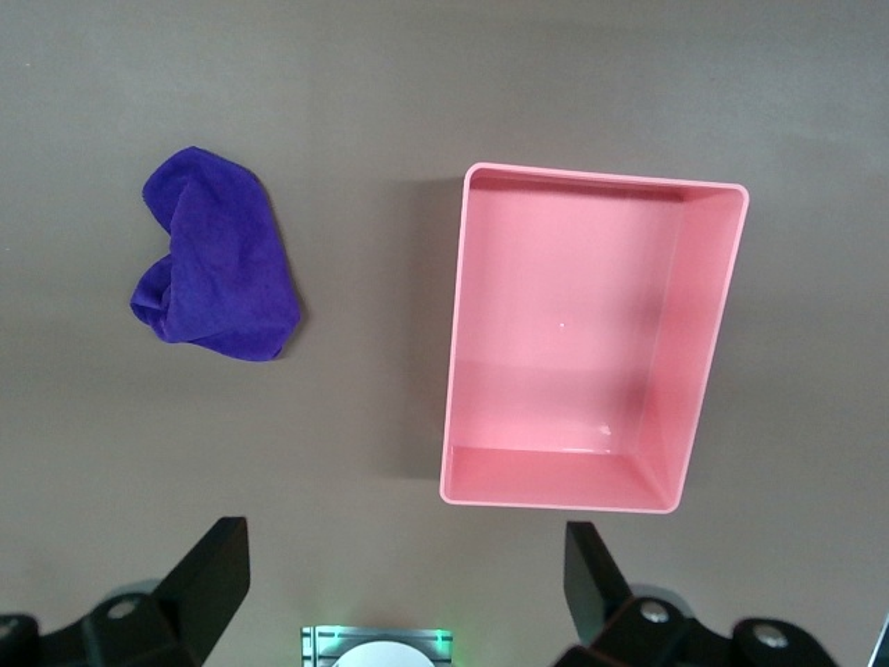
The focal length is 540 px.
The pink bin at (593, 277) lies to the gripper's right.
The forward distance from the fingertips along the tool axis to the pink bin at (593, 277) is 0.408 meters.
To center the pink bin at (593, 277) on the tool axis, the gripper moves 0.167 meters right and 0.074 meters up.
